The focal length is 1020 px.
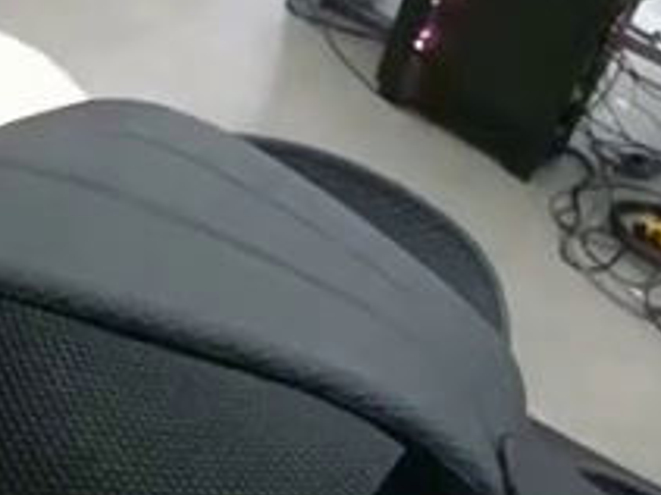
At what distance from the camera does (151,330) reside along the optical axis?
3.71 inches

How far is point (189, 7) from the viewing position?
2.534 metres

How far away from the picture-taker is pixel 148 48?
232.3cm

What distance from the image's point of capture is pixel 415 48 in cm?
237.0

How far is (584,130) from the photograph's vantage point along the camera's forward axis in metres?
2.459

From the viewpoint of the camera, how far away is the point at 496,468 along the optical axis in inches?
3.75

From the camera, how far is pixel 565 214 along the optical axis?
225.9 centimetres
